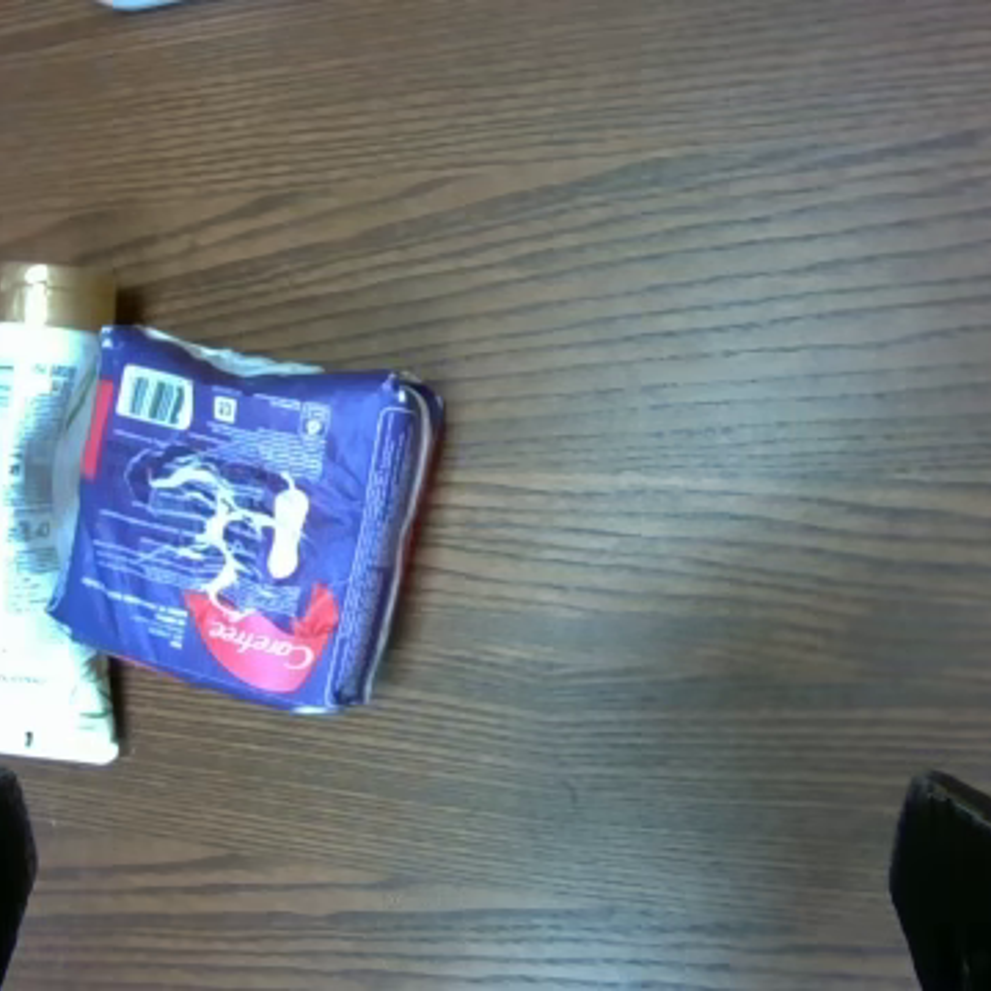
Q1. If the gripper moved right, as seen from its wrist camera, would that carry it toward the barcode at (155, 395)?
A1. no

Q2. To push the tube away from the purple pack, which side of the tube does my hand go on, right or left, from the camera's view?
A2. right

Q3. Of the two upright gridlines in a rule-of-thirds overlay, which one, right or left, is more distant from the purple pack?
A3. right

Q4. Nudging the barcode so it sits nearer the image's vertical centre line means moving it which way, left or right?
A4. right

